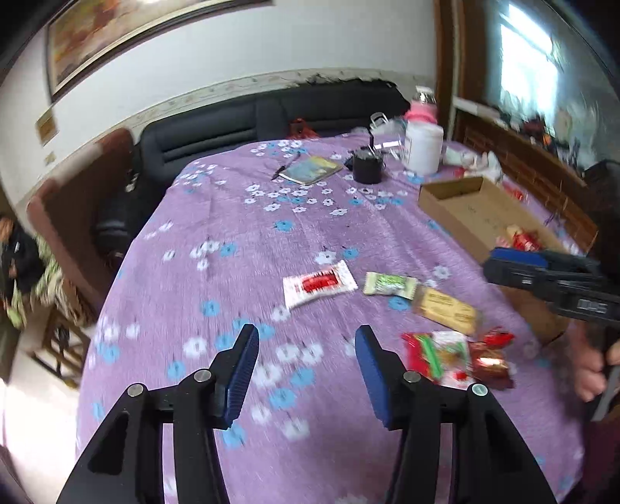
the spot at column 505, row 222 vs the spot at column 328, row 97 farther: The spot at column 328, row 97.
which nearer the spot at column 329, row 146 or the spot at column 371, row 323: The spot at column 371, row 323.
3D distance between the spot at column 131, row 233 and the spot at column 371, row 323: 120 centimetres.
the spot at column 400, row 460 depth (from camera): 4 centimetres.
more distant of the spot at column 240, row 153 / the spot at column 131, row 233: The spot at column 131, row 233.
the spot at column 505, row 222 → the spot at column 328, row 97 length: 132 centimetres.
